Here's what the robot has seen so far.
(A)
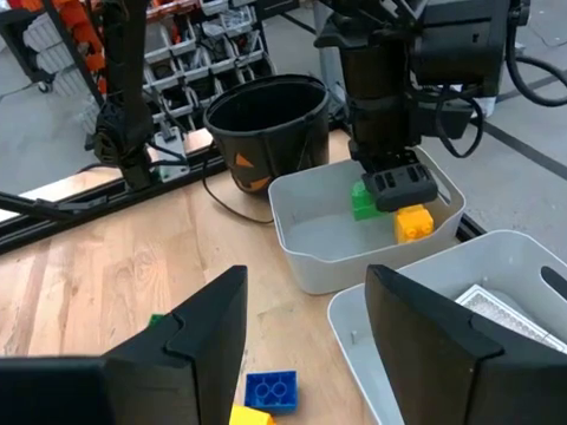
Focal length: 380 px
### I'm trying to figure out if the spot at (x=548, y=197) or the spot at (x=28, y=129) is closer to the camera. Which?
The spot at (x=548, y=197).

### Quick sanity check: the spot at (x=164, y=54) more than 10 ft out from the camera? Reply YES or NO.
NO.

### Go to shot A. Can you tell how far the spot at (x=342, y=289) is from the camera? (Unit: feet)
Approx. 1.4 ft.

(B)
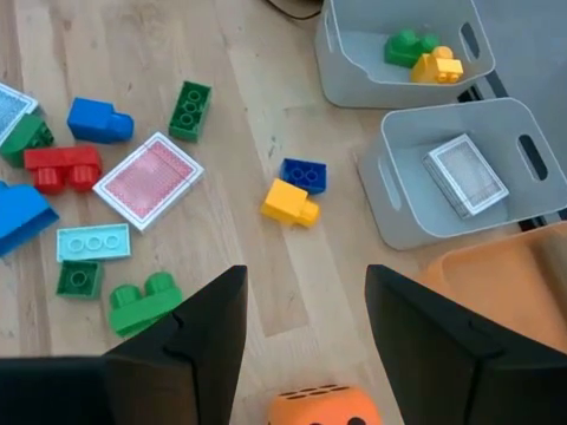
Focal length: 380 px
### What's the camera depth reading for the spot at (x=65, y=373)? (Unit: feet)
Approx. 0.1 ft.

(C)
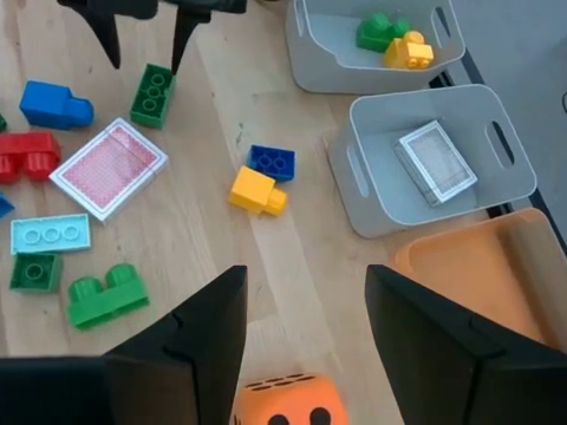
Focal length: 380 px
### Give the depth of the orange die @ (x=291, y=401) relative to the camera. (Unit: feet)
Approx. 0.9 ft.

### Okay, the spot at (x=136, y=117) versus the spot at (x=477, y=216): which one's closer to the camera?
The spot at (x=136, y=117).

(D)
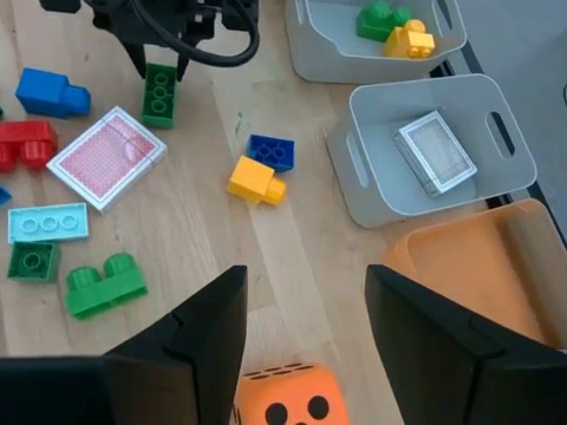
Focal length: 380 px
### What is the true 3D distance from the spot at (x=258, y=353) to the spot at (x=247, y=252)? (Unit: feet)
Approx. 0.3 ft.

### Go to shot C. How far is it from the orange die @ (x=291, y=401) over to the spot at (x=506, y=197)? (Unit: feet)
Approx. 1.1 ft.

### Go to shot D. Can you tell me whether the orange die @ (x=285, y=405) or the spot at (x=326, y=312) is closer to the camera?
The orange die @ (x=285, y=405).

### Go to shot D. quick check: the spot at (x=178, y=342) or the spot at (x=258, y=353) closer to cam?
The spot at (x=178, y=342).

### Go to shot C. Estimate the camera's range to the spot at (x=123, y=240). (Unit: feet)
Approx. 1.2 ft.

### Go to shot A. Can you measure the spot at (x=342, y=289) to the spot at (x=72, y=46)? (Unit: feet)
Approx. 7.9 ft.

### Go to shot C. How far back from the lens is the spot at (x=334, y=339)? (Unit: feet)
Approx. 1.3 ft.

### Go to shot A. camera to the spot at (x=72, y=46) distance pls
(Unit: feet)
Approx. 7.1 ft.

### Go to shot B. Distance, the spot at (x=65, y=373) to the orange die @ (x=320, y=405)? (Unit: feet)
Approx. 0.9 ft.

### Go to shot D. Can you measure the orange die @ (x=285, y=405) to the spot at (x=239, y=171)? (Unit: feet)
Approx. 0.7 ft.

